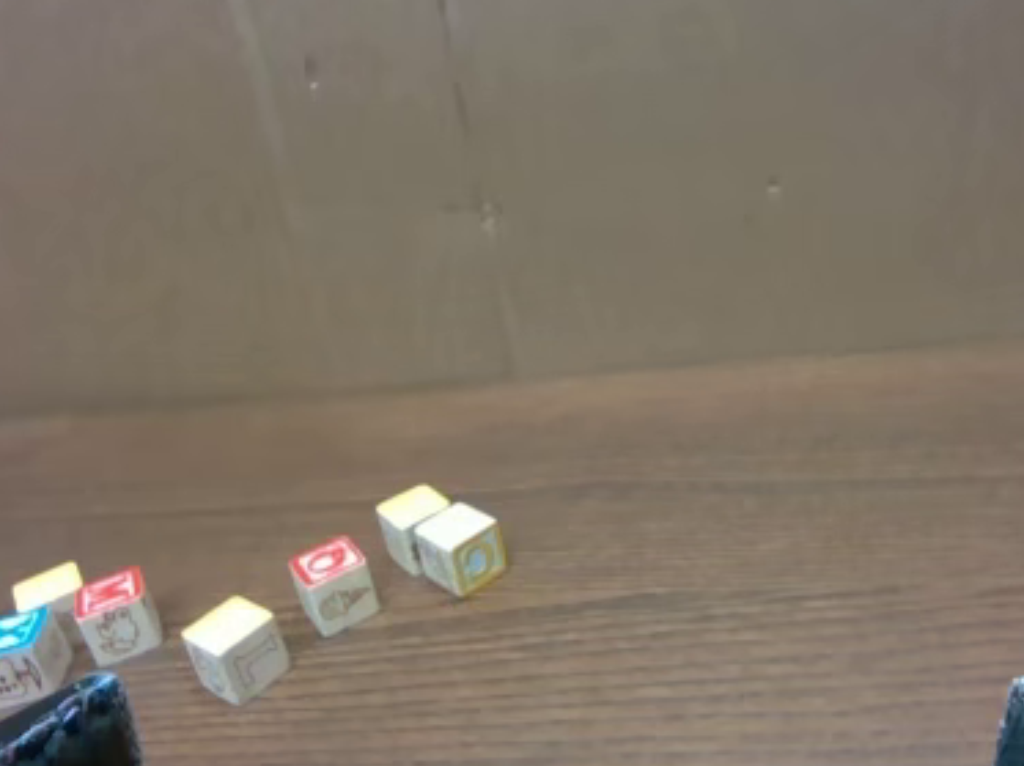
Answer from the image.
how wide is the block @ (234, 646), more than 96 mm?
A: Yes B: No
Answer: B: No
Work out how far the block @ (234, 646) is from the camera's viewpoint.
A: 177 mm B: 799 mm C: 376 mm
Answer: C: 376 mm
